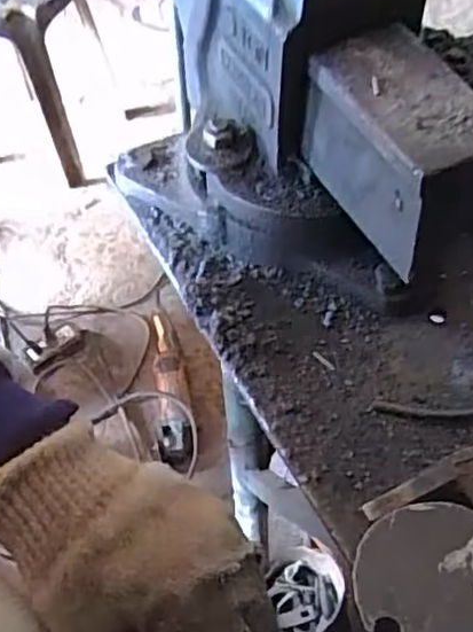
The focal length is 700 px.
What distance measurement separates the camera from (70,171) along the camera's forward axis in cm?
197.5

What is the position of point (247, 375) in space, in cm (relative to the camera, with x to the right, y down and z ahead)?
(0.7, 3.8, 43.2)

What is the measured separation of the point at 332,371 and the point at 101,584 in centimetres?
21.5

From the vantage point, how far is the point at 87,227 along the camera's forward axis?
1.777 m

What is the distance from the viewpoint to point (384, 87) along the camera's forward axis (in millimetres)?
384

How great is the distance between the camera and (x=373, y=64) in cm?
39.1

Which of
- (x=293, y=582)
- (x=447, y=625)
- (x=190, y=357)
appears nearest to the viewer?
(x=447, y=625)

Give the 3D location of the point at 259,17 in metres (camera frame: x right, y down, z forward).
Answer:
(0.013, -0.160, 0.403)

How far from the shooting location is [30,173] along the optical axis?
6.374ft

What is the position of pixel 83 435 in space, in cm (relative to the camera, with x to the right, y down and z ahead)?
(-6.8, 5.3, 30.8)

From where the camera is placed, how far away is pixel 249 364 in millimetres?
434

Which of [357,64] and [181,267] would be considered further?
[181,267]

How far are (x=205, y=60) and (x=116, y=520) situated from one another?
330 mm

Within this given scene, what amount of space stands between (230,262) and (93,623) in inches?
10.74

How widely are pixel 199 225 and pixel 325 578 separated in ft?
2.676

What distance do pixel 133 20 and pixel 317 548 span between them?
6.120 feet

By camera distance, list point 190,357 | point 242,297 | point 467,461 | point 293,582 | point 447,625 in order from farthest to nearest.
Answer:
1. point 190,357
2. point 293,582
3. point 242,297
4. point 467,461
5. point 447,625

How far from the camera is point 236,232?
0.476m

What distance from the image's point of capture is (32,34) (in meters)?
1.634

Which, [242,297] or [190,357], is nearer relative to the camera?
[242,297]

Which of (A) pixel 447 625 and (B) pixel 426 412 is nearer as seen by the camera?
(A) pixel 447 625

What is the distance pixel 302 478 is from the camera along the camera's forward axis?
0.389 meters

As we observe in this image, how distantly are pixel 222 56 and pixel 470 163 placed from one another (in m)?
0.190
